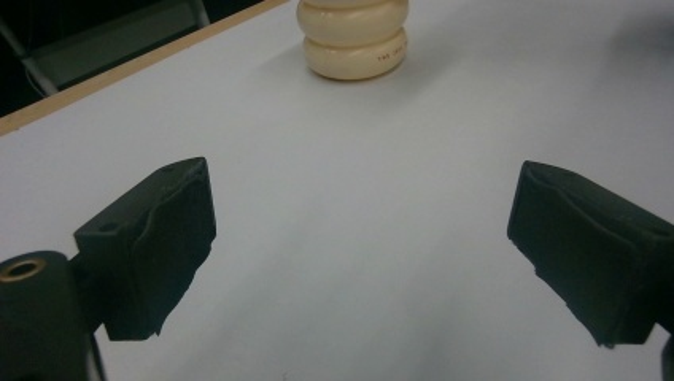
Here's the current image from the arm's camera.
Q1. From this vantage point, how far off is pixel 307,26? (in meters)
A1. Looks like 0.303 meters.

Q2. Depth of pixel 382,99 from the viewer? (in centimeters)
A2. Roughly 30.4 centimeters.

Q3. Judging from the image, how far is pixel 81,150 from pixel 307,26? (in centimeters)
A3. 22.5 centimeters or so.

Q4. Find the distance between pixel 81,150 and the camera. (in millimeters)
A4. Approximately 298 millimeters.

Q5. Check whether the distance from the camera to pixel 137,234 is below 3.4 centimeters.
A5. No.

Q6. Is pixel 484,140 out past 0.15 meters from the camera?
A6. Yes.

